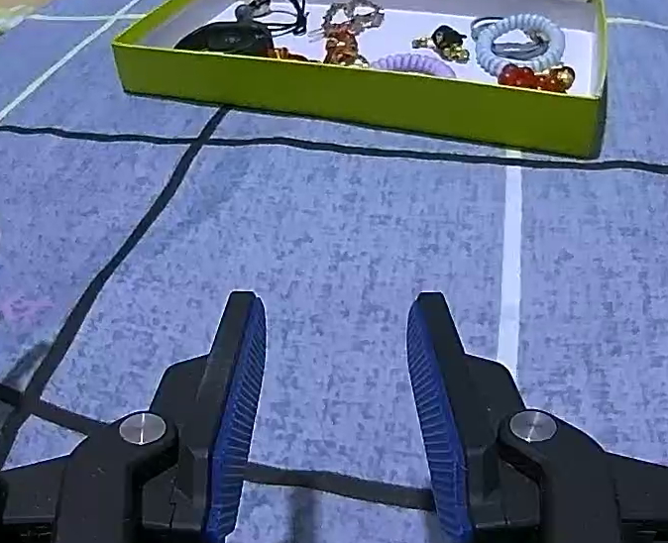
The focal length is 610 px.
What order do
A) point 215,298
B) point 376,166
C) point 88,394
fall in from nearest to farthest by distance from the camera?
point 88,394
point 215,298
point 376,166

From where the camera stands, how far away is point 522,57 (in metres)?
0.332

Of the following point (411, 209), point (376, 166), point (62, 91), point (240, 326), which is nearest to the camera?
point (240, 326)

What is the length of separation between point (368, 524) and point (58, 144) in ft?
0.873

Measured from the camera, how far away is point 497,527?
71mm

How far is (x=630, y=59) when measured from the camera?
328 millimetres

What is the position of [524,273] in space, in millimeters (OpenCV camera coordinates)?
(72, 2, 225)

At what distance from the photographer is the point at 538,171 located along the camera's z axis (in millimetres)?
263

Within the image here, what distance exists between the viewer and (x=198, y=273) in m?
0.238

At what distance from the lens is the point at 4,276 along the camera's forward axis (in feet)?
0.796

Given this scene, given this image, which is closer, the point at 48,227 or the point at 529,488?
the point at 529,488

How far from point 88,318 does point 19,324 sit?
31mm

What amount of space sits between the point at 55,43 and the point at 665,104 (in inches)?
17.12

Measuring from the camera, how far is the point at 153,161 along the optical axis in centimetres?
29.6

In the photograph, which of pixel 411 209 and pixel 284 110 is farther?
pixel 284 110

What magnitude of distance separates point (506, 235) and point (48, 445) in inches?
7.41

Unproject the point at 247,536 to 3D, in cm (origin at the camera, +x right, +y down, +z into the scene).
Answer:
(-2.4, 7.7, 16.2)

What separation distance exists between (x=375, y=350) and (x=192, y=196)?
0.118 metres

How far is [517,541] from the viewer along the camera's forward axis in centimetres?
7.2

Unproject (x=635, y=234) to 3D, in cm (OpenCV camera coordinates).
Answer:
(12.4, -1.1, 23.0)

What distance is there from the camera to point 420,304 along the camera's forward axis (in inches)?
4.66

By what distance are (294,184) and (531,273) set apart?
11.2cm

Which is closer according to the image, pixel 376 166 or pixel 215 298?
pixel 215 298
